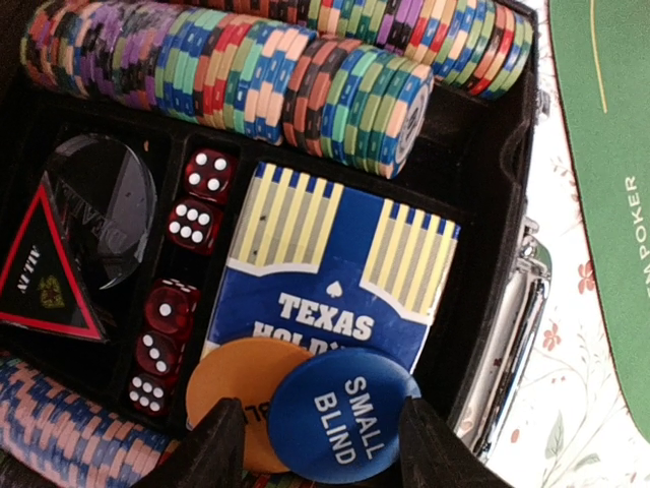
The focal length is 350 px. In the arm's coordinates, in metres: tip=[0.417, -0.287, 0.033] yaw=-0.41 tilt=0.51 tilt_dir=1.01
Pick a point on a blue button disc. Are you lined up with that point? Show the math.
Blue button disc: at (335, 409)
Where the gripper would land: (323, 415)
Error right in the picture ≈ 0.003 m
Error up in the picture ≈ 0.003 m
Picture right, in the arm's axes = (cos(yaw), sin(yaw)) = (cos(-0.41), sin(-0.41)) = (0.917, -0.399)
Picture up, in the arm's axes = (-sin(yaw), cos(yaw)) = (0.399, 0.917)
Move = error right × picture right + error up × picture up = 0.003 × (0.917, -0.399) + 0.003 × (0.399, 0.917) = (0.004, 0.002) m
New position = tip + move = (0.417, -0.287) + (0.004, 0.002) = (0.421, -0.285) m
Distance to move = √(0.004² + 0.002²) = 0.004 m
Lined up (within 0.02 m)? 0.004 < 0.02, so yes
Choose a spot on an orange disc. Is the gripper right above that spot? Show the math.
Orange disc: at (245, 370)
Where the gripper would land: (323, 415)
Error right in the picture ≈ -0.023 m
Error up in the picture ≈ 0.013 m
Picture right, in the arm's axes = (cos(yaw), sin(yaw)) = (cos(-0.41), sin(-0.41)) = (0.917, -0.399)
Picture up, in the arm's axes = (-sin(yaw), cos(yaw)) = (0.399, 0.917)
Move = error right × picture right + error up × picture up = -0.023 × (0.917, -0.399) + 0.013 × (0.399, 0.917) = (-0.016, 0.021) m
New position = tip + move = (0.417, -0.287) + (-0.016, 0.021) = (0.401, -0.266) m
Distance to move = √((-0.016)² + 0.021²) = 0.026 m
Lined up (within 0.02 m)? 0.026 ≥ 0.02, so no
